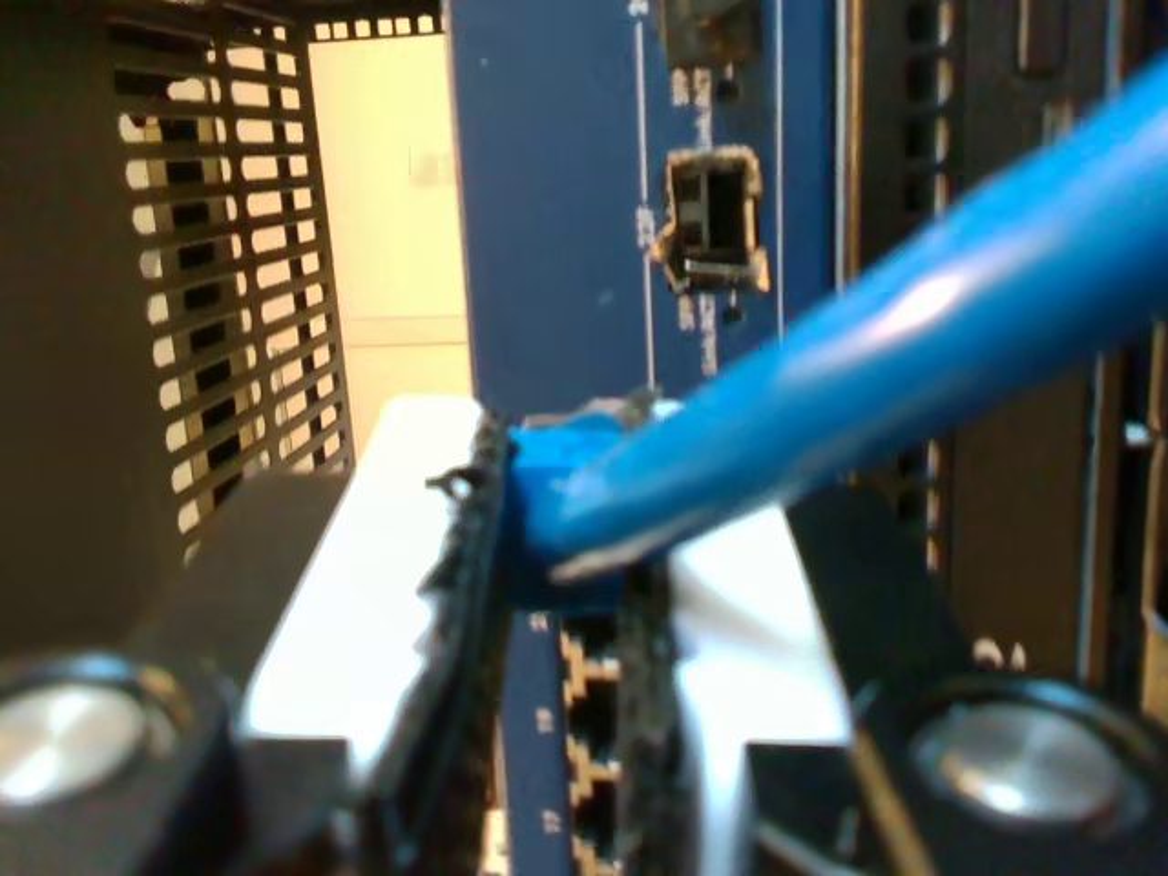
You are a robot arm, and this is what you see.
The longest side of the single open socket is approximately 1.6 centimeters.
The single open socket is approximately 1.0 centimeters in width.
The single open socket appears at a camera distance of 12.5 centimeters.
